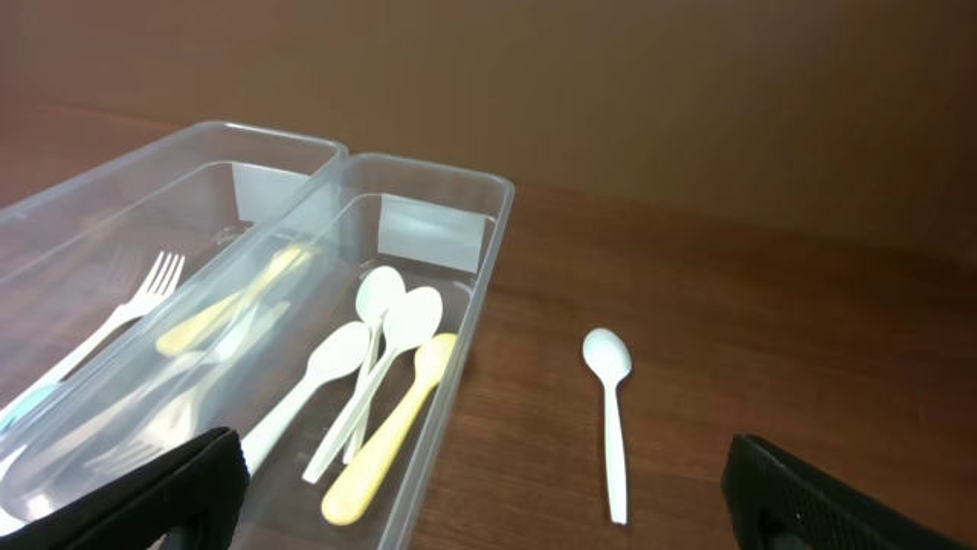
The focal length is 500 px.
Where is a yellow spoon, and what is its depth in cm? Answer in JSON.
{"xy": [202, 326], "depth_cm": 32.0}
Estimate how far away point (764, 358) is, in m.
0.406
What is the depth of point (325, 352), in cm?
33.3
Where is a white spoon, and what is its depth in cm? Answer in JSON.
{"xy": [605, 352], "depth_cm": 37.9}
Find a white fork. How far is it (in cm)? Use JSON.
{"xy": [161, 281], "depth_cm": 38.3}
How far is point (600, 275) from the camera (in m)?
0.476
